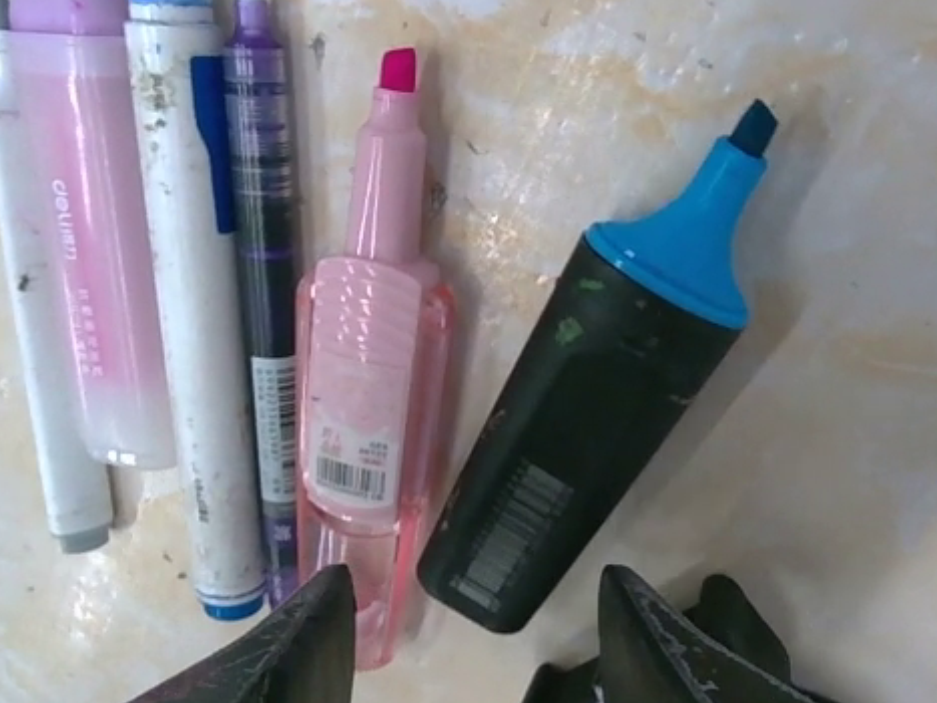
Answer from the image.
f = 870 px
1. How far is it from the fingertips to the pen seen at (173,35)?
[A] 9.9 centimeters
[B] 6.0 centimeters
A
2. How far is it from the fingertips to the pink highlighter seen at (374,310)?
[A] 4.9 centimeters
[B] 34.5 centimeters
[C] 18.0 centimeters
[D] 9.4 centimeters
A
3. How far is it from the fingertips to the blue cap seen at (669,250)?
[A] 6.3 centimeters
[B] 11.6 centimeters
A
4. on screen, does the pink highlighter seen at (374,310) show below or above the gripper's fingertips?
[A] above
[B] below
A
